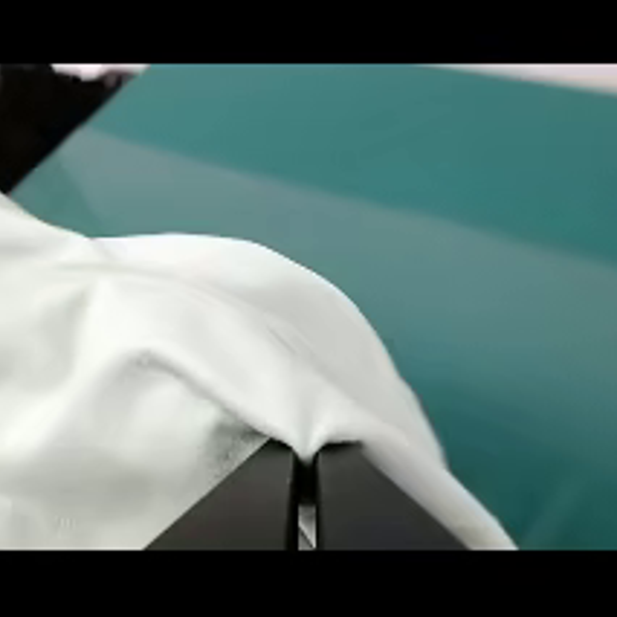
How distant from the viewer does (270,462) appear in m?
0.139

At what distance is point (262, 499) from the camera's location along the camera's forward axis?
0.393 feet

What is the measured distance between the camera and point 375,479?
0.426 feet

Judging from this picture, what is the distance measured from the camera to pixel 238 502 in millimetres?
118

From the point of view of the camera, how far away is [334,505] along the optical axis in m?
0.122
